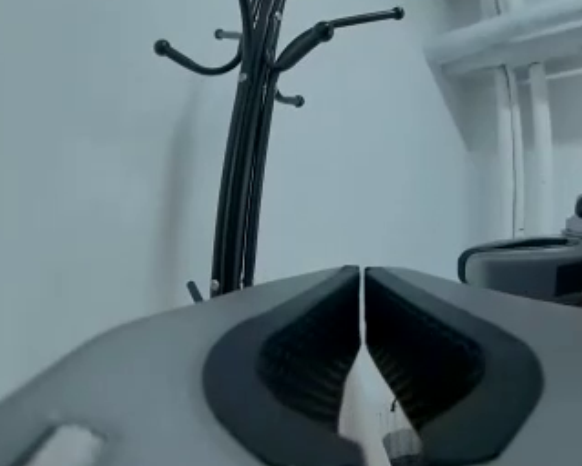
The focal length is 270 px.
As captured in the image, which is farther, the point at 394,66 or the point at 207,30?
the point at 394,66

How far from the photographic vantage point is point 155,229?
2.273ft

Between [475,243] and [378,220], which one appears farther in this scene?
[475,243]

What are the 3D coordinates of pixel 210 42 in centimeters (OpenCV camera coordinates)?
(-24.9, -49.7, 64.5)

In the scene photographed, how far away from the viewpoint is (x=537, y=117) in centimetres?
92.2

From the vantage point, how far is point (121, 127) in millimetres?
602

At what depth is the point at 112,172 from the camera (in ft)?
2.020

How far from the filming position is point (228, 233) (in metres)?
0.337

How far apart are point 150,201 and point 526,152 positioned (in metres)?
1.586

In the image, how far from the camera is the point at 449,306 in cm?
7.5

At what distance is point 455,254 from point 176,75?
5.250 ft

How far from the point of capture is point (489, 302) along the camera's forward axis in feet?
0.231

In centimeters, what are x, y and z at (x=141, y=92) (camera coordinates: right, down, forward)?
(-38.4, -31.2, 60.2)

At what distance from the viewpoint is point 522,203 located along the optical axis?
3.499ft

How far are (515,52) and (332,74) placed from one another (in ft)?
3.238

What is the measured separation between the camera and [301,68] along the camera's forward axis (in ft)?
2.621

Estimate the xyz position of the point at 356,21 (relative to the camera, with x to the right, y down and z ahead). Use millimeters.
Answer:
(87, -309, 318)

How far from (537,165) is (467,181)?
1.663ft

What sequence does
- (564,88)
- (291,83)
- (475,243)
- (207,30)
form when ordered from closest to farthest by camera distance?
(207,30) → (291,83) → (564,88) → (475,243)

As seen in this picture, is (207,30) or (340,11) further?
(340,11)

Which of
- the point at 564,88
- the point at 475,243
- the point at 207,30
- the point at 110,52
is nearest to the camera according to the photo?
the point at 110,52

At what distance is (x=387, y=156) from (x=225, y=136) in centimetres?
67.3

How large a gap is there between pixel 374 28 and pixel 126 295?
1.290m
